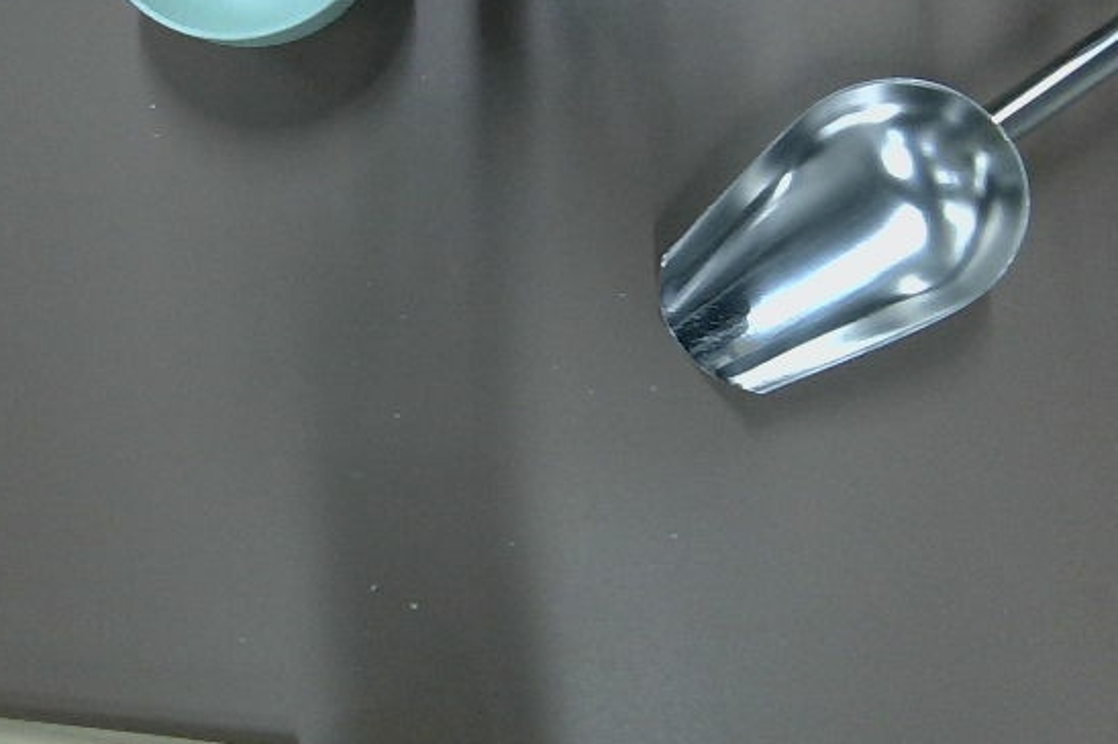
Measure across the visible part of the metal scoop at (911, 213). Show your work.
True size ≈ 9.9 cm
Endpoints: (852, 87), (956, 309)
Size in pixels = √((956 − 852)² + (309 − 87)²) = 245 px
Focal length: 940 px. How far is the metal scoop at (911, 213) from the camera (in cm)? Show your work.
Distance from the camera = focal length × true size / size in pixels = 940 × 9.9 / 245 = 38.0 cm
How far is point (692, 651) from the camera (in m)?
0.406
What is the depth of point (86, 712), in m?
0.432
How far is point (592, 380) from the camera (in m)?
0.423
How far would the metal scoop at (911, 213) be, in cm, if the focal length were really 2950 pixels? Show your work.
Distance from the camera = focal length × true size / size in pixels = 2950 × 9.9 / 245 = 119.2 cm
